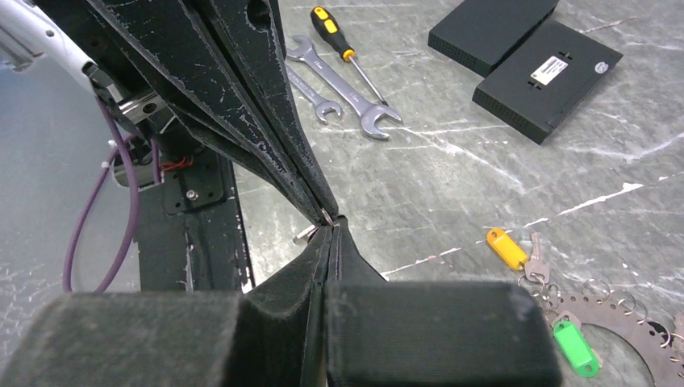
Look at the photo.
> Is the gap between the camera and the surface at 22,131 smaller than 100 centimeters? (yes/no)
yes
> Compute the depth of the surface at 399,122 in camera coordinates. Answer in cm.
44.0 centimeters, roughly.
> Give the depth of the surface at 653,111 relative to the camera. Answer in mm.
It's 414 millimeters away.
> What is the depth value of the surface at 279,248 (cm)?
Close to 38.4 centimeters.
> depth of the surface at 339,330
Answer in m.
Roughly 0.032 meters from the viewpoint.
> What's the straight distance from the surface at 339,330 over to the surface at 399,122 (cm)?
Around 42.5 centimeters, point to point.
